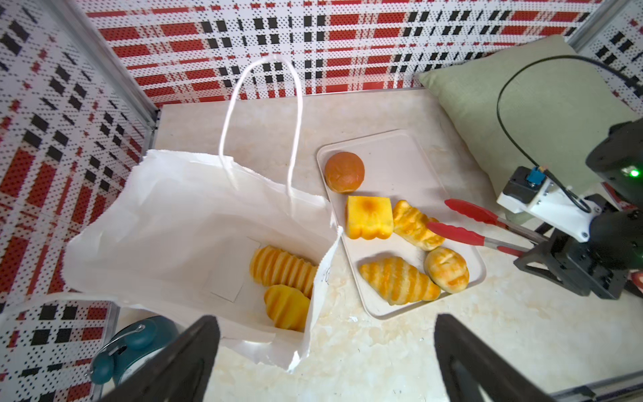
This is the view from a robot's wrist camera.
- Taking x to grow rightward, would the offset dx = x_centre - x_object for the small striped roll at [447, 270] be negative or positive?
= negative
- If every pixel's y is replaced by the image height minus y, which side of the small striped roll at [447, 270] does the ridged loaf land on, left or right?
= left
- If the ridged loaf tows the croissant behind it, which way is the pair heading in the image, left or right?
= left
